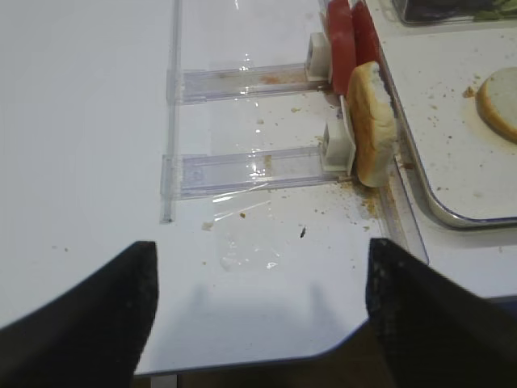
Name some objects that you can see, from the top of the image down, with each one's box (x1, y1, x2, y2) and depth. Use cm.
- red slice: [327, 0, 356, 95], 31.8 cm
- clear plastic container: [161, 0, 329, 223], 40.3 cm
- red slice: [352, 1, 382, 66], 32.2 cm
- white tray: [384, 27, 517, 227], 31.7 cm
- bread slice: [347, 61, 397, 188], 25.4 cm
- bread slice: [477, 67, 517, 142], 34.0 cm

